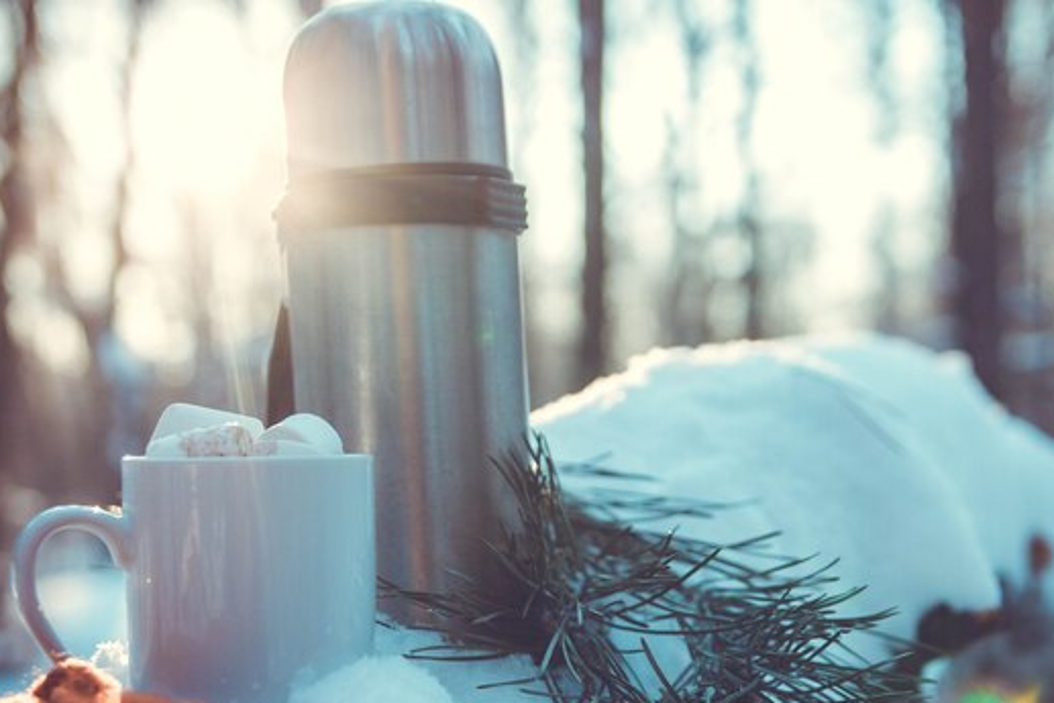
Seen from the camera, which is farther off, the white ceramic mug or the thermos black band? the thermos black band
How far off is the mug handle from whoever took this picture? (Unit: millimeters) 475 mm
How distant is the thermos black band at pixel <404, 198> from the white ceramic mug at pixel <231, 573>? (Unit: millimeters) 158 mm
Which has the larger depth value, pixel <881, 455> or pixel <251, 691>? pixel <881, 455>
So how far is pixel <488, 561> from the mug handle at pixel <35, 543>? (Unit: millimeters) 167 mm
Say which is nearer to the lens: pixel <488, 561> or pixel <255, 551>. pixel <255, 551>
